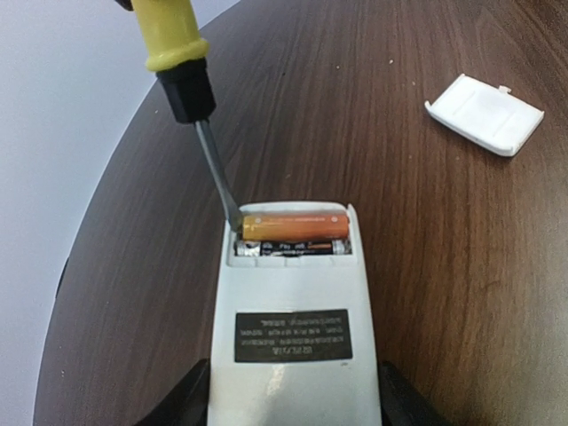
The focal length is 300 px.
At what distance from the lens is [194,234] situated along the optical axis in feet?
0.665

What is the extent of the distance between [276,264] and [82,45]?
2.316 feet

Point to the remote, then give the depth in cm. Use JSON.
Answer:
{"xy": [293, 337], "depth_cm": 8.8}

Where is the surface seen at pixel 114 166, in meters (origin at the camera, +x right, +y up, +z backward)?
(-0.310, 0.097, -0.457)

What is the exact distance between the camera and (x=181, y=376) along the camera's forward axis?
0.152 meters

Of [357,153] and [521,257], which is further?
[357,153]

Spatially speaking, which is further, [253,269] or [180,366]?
[180,366]

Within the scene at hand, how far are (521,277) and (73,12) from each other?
0.834m

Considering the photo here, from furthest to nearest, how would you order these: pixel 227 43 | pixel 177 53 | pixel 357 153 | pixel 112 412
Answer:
1. pixel 227 43
2. pixel 112 412
3. pixel 357 153
4. pixel 177 53

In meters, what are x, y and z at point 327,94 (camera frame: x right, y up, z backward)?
(0.023, 0.084, -0.185)

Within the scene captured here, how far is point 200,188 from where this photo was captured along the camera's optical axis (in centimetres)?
22.6

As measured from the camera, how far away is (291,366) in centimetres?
8.2

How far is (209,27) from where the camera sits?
21.15 inches

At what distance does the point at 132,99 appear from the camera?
57.0 centimetres

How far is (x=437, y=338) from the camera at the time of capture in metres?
0.090

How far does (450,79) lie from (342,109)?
0.218ft

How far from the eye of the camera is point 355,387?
79 mm

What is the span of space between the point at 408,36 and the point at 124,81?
2.064ft
